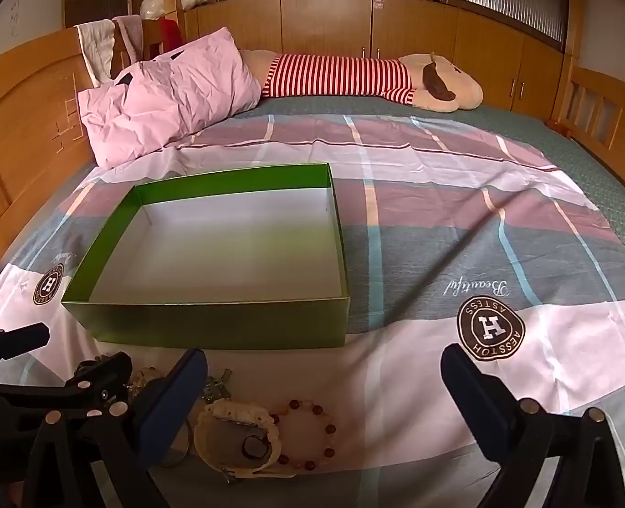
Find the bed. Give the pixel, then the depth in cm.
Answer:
(420,254), 32.1 cm

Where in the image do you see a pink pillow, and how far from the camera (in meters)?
[165, 94], 0.573 meters

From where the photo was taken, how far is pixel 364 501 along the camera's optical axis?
0.464 feet

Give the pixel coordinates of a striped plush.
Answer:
(366, 80)

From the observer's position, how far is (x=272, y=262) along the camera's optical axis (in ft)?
1.047

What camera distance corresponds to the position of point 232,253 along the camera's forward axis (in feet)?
1.089

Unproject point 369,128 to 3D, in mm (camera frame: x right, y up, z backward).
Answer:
(137, 310, -631)

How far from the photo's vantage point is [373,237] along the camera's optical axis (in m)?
0.345

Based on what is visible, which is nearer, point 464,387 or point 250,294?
point 464,387

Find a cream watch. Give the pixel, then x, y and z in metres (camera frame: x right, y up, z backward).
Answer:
[238, 443], at (-0.061, -0.147, -0.179)

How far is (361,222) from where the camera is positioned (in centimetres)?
36.5

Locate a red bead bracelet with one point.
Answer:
(309,433)

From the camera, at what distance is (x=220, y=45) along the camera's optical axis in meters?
0.670

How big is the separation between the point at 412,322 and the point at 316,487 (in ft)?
0.549

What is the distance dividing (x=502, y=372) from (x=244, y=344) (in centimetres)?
24.2

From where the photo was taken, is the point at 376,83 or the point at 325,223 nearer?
the point at 325,223

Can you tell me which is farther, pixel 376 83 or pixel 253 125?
pixel 376 83

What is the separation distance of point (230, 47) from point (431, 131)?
659 millimetres

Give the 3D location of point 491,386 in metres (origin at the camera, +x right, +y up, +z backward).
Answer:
(0.058, -0.042, -0.070)

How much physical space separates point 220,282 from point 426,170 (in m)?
0.404

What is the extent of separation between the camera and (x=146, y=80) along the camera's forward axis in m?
0.535

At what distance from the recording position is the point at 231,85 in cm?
70.4
